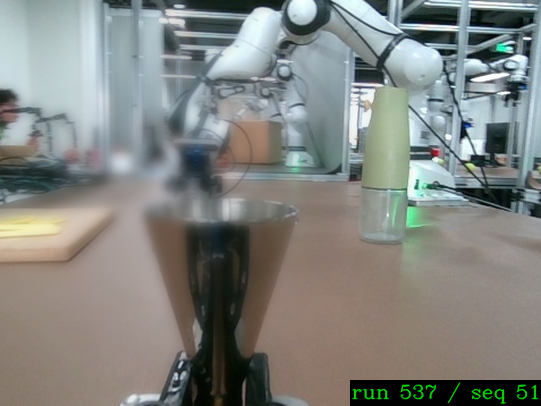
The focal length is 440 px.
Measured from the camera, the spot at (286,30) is 1.150 m away.
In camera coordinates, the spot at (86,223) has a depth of 0.669 m.
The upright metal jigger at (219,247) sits 0.111 m from the camera.
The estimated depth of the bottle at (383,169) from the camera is 0.661 m.
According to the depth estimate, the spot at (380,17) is 1.146 m from the camera.
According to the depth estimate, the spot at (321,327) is 0.348 m from the camera.
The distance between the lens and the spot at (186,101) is 1.093 m.
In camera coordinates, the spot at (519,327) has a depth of 0.364 m.
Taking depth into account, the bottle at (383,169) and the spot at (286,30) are 0.644 m apart.
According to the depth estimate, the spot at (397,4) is 1.720 m from the camera.
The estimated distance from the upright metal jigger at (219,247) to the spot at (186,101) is 1.036 m.
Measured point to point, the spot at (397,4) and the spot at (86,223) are 1.525 m apart.
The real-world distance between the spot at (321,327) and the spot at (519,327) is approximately 0.163 m.
